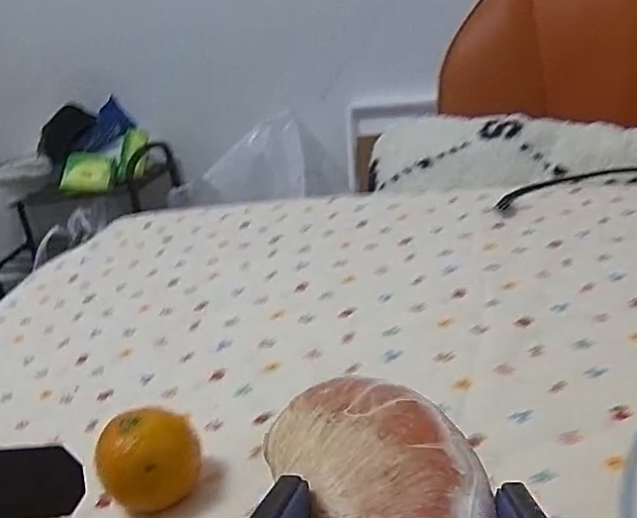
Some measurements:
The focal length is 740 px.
**Question:** Does the spot at pixel (123, 119) lie farther from the camera than the spot at pixel (33, 321)?
**Answer:** Yes.

**Question:** Is the flowered tablecloth at pixel (285, 300) less than 70 cm away from where the picture was taken?
**Answer:** Yes.

**Question:** i need the depth for the spot at pixel (57, 220)
(in centimeters) Digits only.
**Answer:** 211

**Question:** What's the camera's distance to the spot at pixel (182, 31)? (in centimeters) Digits only.
**Answer:** 183

